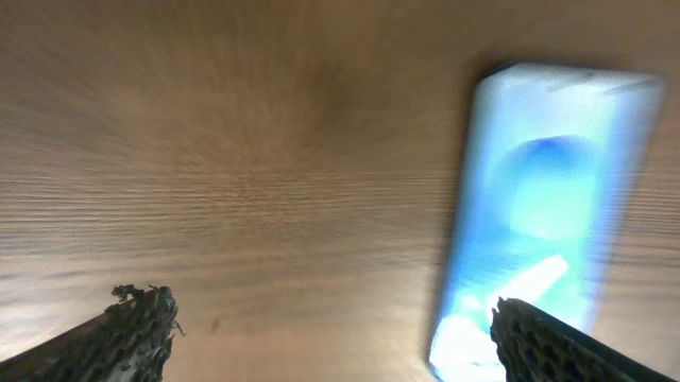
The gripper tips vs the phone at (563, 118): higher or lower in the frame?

Lower

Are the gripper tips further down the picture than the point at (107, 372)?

No

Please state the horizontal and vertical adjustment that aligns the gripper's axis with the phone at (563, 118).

Right by 10.1 centimetres, up by 3.4 centimetres

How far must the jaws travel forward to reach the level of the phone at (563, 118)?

8.2 centimetres

